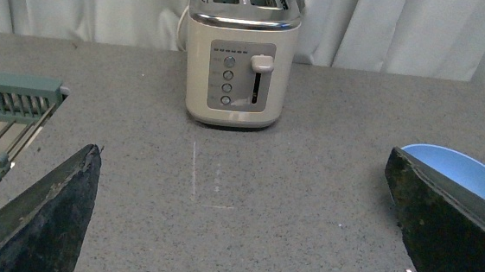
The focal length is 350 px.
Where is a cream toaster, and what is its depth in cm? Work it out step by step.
Location: (244, 15)
Opposite edges: (186, 44), (294, 52)
Apparent size = sqrt((294 - 186)^2 + (52 - 44)^2) = 108 px
Actual size ≈ 14.5 cm
Distance = focal length * actual size / apparent size = 350 * 14.5 / 108 = 47.0 cm
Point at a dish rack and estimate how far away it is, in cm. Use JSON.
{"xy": [2, 110], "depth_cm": 63.1}
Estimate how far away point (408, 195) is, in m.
0.088
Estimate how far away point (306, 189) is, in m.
0.440
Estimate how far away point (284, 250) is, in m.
0.367
